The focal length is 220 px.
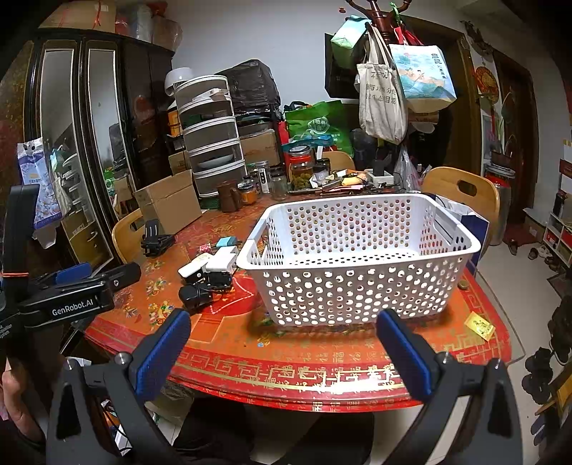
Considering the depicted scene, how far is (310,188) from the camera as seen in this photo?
0.87 metres

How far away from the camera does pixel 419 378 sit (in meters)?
0.06

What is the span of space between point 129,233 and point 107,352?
2.054 feet

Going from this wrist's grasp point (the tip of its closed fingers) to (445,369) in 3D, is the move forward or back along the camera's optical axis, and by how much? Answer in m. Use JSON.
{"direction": "back", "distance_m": 0.071}

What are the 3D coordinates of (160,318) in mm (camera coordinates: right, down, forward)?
(-247, 146, 378)

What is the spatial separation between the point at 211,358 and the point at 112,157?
2213mm

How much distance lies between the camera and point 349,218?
1.351 feet

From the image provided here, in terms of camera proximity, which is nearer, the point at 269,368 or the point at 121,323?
the point at 269,368

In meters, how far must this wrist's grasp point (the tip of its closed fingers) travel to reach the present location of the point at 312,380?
0.17

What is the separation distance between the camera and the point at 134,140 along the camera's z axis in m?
1.00

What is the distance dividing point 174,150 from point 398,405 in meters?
1.75

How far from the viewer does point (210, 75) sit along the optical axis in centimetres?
67.8

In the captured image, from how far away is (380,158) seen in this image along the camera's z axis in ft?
3.76

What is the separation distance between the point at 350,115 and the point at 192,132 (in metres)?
1.04

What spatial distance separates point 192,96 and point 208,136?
0.20 meters

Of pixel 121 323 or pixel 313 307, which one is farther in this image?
pixel 121 323

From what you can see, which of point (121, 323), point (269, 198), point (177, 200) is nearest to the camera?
point (121, 323)

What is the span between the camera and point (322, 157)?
1257 mm

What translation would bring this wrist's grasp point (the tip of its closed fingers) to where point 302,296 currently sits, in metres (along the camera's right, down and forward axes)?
(0.022, 0.024, 0.130)

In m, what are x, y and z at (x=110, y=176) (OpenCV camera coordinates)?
(-1.735, -0.700, 1.623)

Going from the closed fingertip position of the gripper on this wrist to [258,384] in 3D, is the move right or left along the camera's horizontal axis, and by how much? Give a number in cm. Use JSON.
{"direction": "left", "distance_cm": 3.3}

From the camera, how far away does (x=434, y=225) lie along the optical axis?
310 mm

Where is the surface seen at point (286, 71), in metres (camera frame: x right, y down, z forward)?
(0.024, -1.340, 1.296)

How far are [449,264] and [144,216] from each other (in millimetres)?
894

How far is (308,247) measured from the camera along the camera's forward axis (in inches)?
17.61

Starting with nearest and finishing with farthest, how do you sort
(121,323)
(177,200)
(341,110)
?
(121,323), (177,200), (341,110)

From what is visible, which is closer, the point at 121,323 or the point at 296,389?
the point at 296,389
